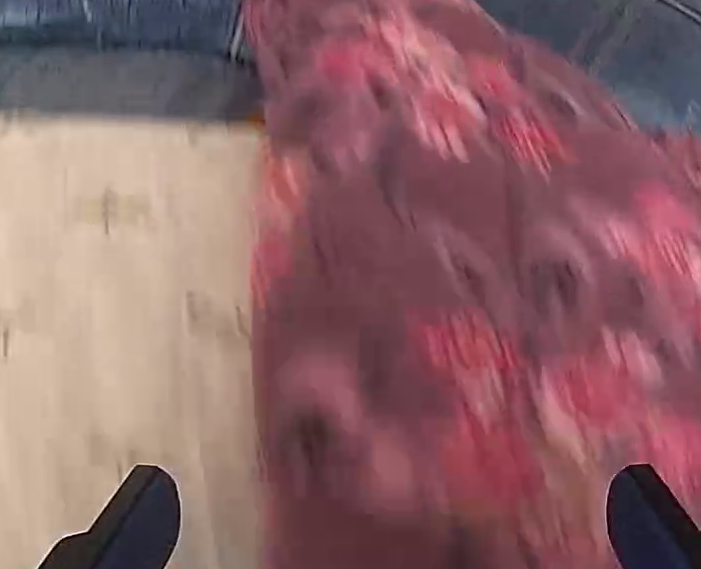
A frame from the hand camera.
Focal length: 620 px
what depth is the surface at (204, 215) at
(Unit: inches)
Its depth is about 7.8 in.
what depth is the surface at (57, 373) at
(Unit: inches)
Its depth is about 5.9 in.
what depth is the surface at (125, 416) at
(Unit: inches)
Its depth is about 5.9 in.
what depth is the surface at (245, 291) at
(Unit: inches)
Its depth is about 7.2 in.
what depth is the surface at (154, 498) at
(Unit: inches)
Its depth is about 3.8 in.
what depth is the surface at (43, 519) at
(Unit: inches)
Its depth is about 5.1 in.
